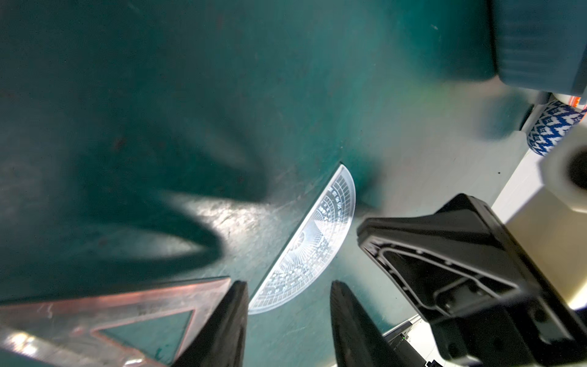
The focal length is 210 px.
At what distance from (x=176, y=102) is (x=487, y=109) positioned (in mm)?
320

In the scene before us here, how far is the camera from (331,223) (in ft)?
0.47

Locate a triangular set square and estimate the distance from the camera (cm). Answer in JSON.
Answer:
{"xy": [95, 318], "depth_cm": 7.8}

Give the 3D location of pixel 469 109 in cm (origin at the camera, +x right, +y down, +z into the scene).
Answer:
(18.2, -6.5, 20.9)

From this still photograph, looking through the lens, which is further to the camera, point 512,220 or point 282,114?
point 512,220

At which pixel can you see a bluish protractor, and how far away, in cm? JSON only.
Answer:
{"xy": [318, 241], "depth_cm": 14.4}

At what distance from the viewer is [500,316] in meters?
0.12

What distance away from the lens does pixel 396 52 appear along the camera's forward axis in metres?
0.11

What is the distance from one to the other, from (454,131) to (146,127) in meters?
0.26

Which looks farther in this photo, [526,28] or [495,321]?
[526,28]

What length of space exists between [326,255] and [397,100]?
11.3 centimetres

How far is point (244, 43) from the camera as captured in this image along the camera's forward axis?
70 mm

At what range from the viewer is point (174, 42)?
0.06m

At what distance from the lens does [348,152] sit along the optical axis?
0.12 meters

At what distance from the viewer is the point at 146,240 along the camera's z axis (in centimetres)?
7.8

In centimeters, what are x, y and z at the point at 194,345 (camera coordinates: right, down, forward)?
(-2.9, 4.6, 6.1)

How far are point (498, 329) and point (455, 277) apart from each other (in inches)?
1.19

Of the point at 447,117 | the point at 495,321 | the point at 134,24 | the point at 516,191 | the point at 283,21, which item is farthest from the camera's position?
the point at 516,191

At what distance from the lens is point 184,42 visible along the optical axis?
6.1 centimetres
